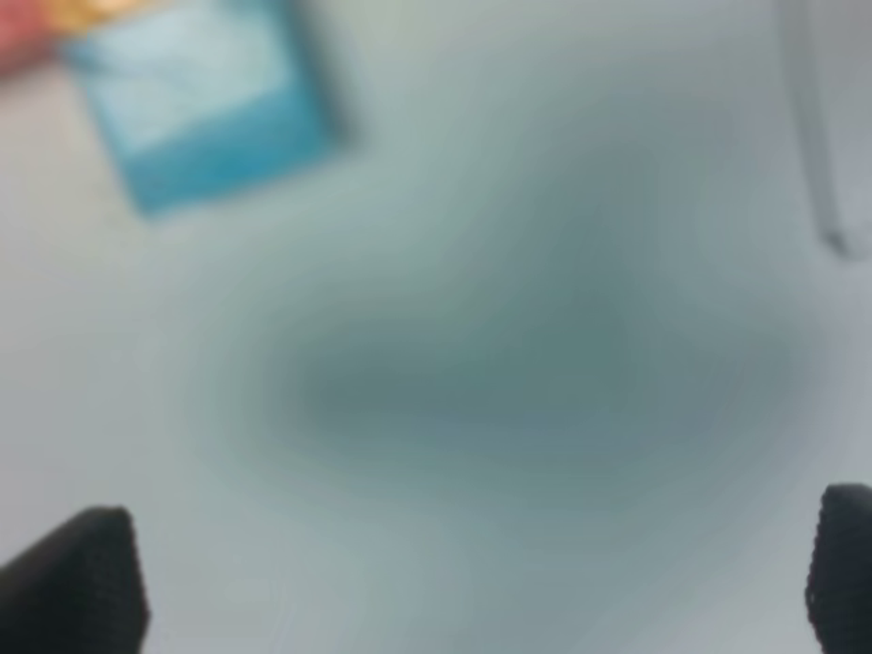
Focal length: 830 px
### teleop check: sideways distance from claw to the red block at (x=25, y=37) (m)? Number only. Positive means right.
-0.081

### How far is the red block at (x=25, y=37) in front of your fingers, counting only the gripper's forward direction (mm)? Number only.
77

